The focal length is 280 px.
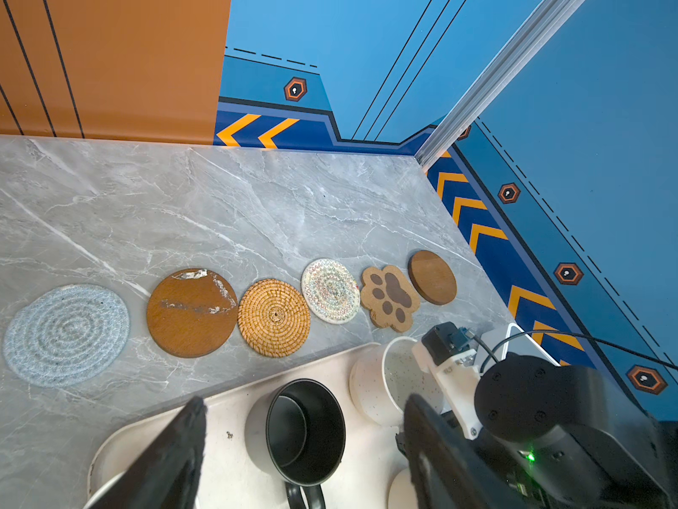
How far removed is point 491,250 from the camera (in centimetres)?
75.7

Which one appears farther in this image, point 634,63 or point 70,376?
point 634,63

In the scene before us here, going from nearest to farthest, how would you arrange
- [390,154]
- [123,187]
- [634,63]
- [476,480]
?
[476,480], [123,187], [634,63], [390,154]

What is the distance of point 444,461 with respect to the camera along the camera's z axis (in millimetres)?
74

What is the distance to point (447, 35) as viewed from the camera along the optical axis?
56.5 cm

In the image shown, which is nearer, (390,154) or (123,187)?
(123,187)

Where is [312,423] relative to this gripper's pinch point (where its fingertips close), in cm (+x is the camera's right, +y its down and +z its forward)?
(-2.2, 13.9, 24.8)

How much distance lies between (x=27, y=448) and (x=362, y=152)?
74.6cm

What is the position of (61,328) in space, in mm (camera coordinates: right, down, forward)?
(-303, 76, 278)

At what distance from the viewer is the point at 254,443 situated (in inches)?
11.12

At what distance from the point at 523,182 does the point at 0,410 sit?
2.958ft

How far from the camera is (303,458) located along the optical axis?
325 mm

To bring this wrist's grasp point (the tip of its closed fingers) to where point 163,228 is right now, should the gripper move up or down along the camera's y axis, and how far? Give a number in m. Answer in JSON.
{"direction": "up", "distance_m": 0.084}

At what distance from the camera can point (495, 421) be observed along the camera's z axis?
200mm

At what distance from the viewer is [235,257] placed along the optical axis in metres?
0.419

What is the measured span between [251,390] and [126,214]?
0.285 meters

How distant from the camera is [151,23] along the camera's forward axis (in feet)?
1.112

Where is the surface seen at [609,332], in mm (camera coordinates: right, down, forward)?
(508, 138, 608)

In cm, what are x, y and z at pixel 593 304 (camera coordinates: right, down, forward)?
(49.1, 9.0, 61.9)

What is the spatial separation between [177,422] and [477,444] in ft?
0.921

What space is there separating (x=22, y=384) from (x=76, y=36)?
380mm

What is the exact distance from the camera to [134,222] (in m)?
0.370

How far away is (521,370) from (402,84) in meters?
0.578

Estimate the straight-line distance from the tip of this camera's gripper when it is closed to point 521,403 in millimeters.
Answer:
166

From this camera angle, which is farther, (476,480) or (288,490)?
(288,490)

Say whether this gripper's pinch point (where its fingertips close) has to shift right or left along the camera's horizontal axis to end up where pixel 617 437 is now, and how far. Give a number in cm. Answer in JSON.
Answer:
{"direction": "right", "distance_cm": 14.8}

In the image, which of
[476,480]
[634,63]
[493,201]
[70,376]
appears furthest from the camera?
[493,201]
